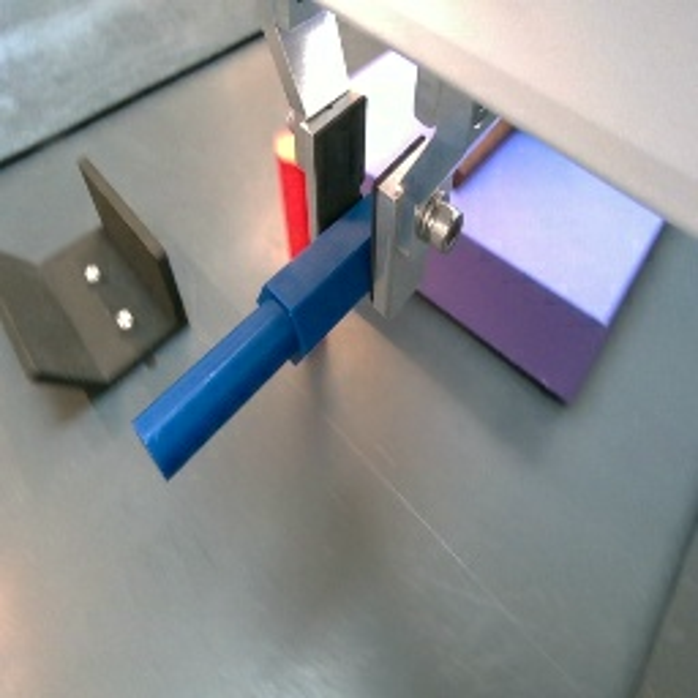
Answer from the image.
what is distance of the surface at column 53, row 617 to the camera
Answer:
195 mm.
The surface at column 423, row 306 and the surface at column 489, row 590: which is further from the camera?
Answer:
The surface at column 423, row 306.
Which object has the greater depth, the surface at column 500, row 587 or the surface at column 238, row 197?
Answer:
The surface at column 238, row 197.
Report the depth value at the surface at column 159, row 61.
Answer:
465 mm.
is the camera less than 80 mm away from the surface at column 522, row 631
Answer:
No.
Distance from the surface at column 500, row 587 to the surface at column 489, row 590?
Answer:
5 mm.
